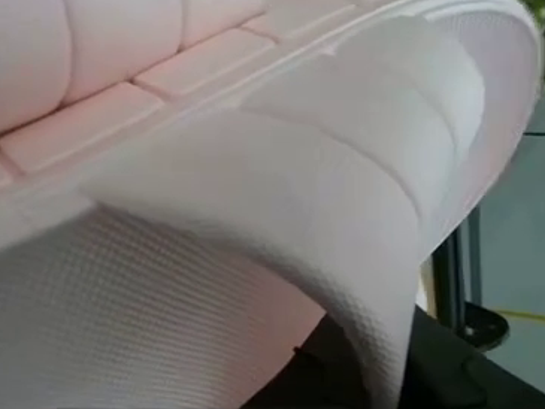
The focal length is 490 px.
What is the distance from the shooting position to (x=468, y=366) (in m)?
0.065

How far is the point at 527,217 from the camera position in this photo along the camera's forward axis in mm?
1997

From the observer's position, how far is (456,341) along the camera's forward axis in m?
0.074

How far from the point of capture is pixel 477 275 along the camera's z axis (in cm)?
188.4

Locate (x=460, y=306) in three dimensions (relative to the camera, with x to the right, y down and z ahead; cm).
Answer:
(18.9, 10.3, 46.3)

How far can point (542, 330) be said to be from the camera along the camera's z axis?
2.256 m

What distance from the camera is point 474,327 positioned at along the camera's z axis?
46.7 cm

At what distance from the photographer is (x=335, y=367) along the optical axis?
0.219ft

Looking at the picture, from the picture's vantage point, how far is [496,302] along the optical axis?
6.563 ft

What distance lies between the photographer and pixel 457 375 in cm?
6.3

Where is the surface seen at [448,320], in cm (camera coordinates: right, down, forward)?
(17.4, 11.4, 45.8)
